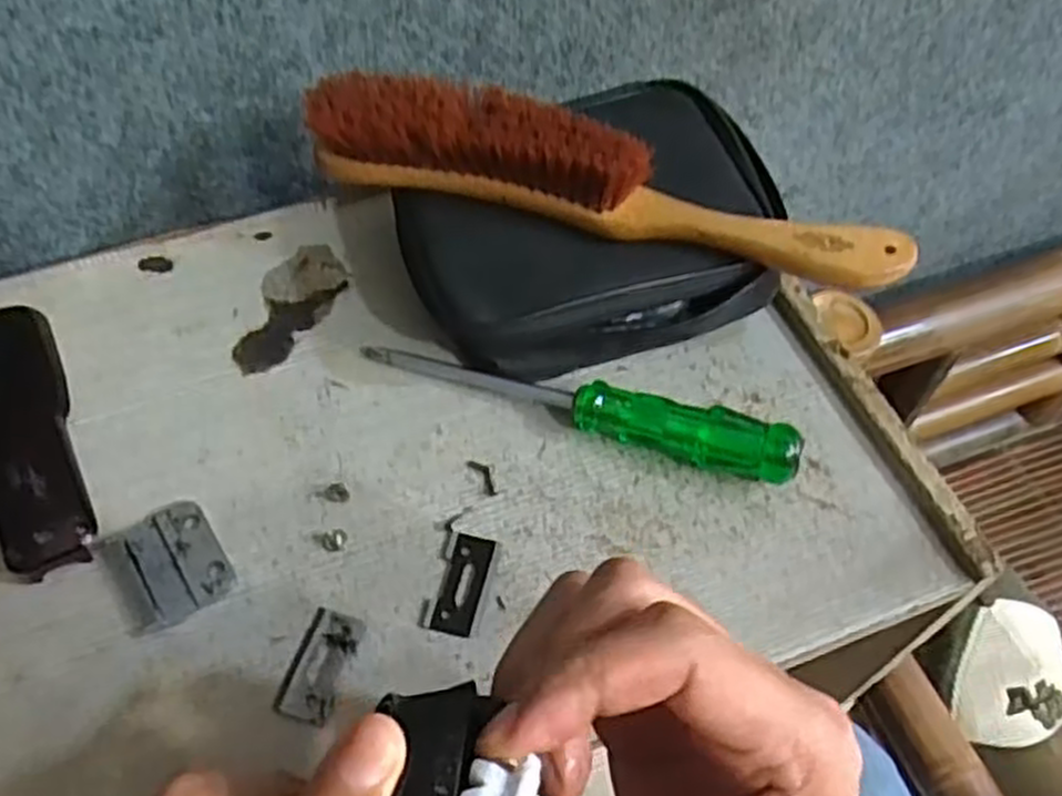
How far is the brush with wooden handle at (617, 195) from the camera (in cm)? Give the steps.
Edge pixels: (304, 110), (914, 242)
Real size across the line of sight ≈ 26.6 cm
Apparent size = √((914 − 304)² + (242 − 110)²) = 624 px
Focal length ≈ 880 px
Depth = focal length × real size ÷ apparent size = 880 × 26.6 ÷ 624 = 37.5 cm
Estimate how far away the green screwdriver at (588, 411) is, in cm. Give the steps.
Edge pixels: (363, 355), (802, 452)
Real size across the line of sight ≈ 19.6 cm
Apparent size = √((802 − 363)² + (452 − 355)²) = 450 px
Depth = focal length × real size ÷ apparent size = 880 × 19.6 ÷ 450 = 38.3 cm
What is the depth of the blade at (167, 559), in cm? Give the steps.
Edge pixels: (120, 599), (220, 545)
Real size across the line of sight ≈ 4.5 cm
Apparent size = √((220 − 120)² + (599 − 545)²) = 114 px
Depth = focal length × real size ÷ apparent size = 880 × 4.5 ÷ 114 = 34.7 cm
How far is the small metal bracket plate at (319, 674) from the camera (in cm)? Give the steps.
Edge pixels: (340, 613), (296, 721)
Real size across the line of sight ≈ 4.3 cm
Apparent size = √((340 − 296)² + (721 − 613)²) = 117 px
Depth = focal length × real size ÷ apparent size = 880 × 4.3 ÷ 117 = 32.3 cm
